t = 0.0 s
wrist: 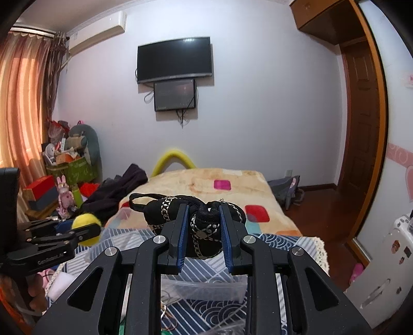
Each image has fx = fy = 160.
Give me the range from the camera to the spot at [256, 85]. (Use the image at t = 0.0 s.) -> 1.34 meters, roughly.
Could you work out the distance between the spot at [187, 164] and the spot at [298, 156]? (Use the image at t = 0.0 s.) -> 1.23 meters
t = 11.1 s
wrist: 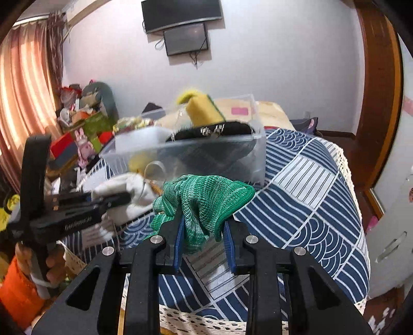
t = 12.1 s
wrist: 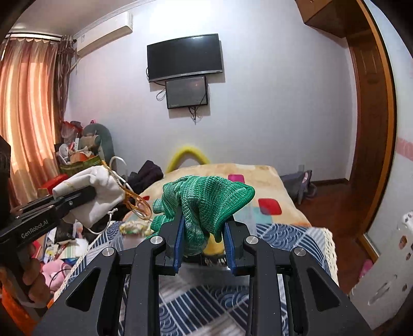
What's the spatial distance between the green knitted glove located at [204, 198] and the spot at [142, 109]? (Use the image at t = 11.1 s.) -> 1.79 meters or so.
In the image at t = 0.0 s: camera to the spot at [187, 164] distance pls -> Somewhere near 1.61 meters.
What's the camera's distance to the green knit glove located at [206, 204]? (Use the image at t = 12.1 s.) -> 0.10 meters.
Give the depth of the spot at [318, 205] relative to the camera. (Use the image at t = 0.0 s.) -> Roughly 1.42 meters from the viewpoint.
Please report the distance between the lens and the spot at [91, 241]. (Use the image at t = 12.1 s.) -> Estimated at 0.60 meters.
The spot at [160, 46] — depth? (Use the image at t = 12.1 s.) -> Approximately 1.18 meters.
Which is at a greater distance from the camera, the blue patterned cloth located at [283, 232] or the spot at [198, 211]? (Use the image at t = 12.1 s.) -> The blue patterned cloth located at [283, 232], I'd say.
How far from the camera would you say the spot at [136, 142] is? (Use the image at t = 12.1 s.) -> Its depth is about 1.65 meters.
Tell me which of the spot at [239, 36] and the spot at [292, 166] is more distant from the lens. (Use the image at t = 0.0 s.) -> Farther: the spot at [292, 166]
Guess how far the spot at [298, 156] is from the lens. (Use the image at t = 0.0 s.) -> 1.58 meters from the camera.
